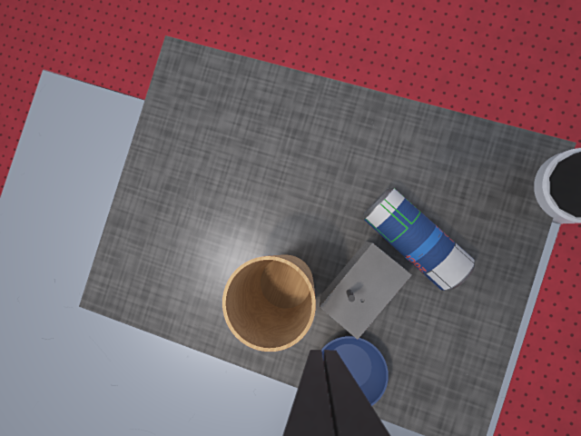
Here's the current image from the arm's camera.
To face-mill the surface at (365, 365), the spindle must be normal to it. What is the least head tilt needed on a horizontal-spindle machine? 90 deg
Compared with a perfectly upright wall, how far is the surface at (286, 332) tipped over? 3 deg
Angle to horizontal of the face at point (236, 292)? 87 deg
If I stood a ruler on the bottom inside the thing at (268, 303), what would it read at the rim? 132 mm
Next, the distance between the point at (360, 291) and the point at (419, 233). 95 mm
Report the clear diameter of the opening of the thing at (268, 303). 82 mm
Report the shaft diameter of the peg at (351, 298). 7 mm
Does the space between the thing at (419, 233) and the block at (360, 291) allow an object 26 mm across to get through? No
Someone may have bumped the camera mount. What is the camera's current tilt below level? 83 deg
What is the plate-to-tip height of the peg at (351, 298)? 35 mm
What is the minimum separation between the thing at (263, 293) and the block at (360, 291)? 9 mm
